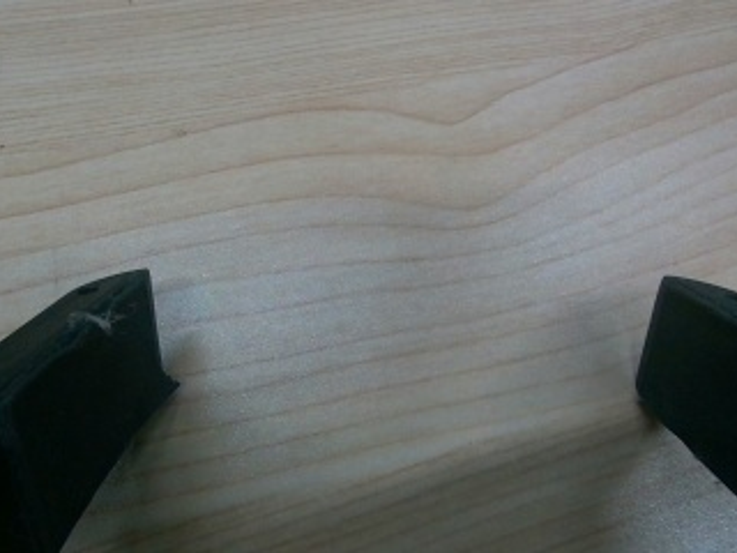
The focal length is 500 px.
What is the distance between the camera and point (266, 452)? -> That's 3.6 in.
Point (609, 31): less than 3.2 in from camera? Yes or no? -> no
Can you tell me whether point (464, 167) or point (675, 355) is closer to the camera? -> Point (675, 355) is the nearer one.
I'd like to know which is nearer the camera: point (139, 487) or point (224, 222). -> Closer: point (139, 487)
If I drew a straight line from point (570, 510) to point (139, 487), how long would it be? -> Looks like 3.0 in.
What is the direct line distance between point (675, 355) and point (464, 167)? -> approx 2.5 in
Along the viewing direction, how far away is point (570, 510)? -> That's 3.5 in.
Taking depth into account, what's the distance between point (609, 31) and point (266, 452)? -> It's about 5.6 in.
